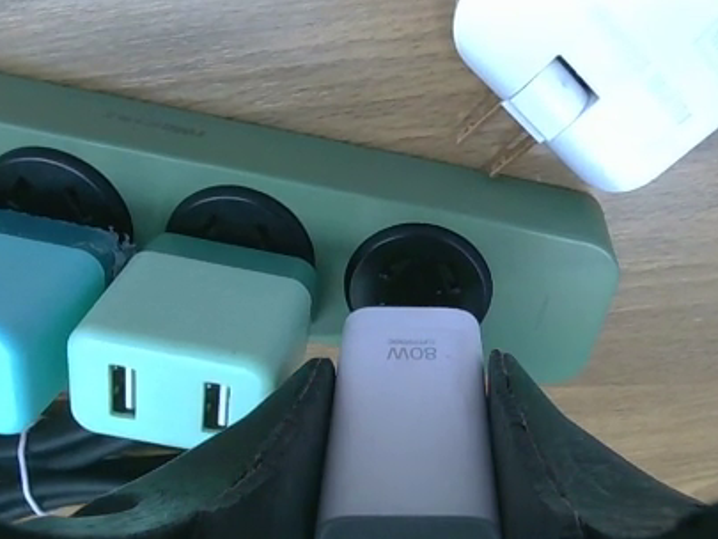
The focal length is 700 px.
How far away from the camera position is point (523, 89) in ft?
0.527

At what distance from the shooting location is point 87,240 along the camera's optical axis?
0.161 meters

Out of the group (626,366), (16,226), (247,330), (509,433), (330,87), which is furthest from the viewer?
(626,366)

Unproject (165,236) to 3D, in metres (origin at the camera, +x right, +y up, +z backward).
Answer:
(-0.044, 0.008, -0.169)

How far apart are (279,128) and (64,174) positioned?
2.08 inches

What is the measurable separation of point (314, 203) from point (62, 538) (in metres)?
0.128

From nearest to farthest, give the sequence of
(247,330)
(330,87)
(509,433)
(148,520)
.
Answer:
(148,520) < (509,433) < (247,330) < (330,87)

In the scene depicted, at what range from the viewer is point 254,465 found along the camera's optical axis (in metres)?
0.090

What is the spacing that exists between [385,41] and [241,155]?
45mm

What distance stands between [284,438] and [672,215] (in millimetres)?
137

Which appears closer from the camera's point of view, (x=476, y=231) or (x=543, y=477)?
(x=543, y=477)

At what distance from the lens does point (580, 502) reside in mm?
72

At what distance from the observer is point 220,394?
0.452ft

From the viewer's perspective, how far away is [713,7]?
145 mm

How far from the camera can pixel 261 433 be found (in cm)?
10.2

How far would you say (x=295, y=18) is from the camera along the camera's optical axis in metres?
0.174

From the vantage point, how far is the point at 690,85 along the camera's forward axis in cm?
15.3

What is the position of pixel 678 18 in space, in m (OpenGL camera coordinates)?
(0.070, 0.055, -0.147)

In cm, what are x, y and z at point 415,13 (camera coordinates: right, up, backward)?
(1.4, 6.2, -17.0)

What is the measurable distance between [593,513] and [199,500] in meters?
0.042

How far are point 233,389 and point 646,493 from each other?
83mm

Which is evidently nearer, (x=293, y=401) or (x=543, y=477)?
(x=543, y=477)

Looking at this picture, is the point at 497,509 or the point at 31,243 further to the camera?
the point at 31,243
